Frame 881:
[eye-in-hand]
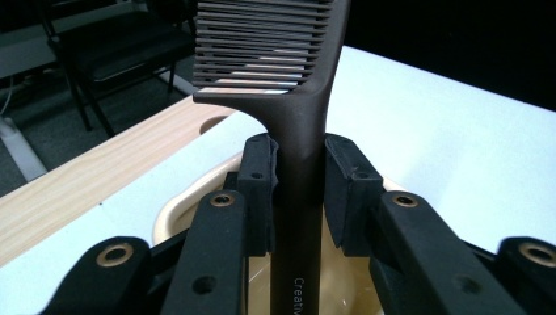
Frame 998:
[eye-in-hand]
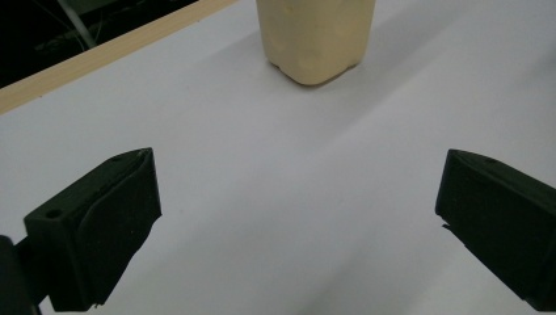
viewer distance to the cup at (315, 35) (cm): 22
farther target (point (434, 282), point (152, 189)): point (434, 282)
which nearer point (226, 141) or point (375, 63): point (226, 141)
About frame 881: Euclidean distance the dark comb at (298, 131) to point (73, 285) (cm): 7
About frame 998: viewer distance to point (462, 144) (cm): 21
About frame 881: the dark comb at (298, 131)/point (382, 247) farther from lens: dark comb at (298, 131)
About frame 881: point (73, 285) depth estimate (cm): 5
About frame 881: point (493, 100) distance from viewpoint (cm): 34
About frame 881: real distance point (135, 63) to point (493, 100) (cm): 91
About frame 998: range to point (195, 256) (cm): 18
